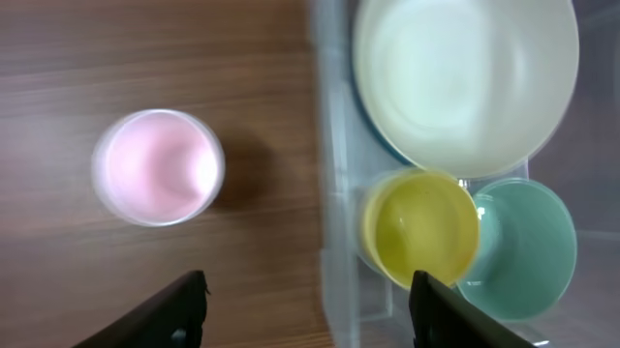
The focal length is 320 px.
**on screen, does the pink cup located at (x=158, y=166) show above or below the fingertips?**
Above.

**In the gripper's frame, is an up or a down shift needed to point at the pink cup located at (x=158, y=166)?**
Down.

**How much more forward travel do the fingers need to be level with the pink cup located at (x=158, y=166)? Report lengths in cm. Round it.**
Around 15 centimetres.

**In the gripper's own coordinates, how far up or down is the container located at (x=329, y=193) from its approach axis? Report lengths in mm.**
Down: 82 millimetres.

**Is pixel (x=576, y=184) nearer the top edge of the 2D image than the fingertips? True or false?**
True.

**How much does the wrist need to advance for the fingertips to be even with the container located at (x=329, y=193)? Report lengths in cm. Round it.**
Around 20 centimetres.

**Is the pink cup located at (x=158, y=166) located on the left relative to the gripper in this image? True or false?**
True.

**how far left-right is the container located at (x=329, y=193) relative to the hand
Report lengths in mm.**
Right: 19 millimetres.

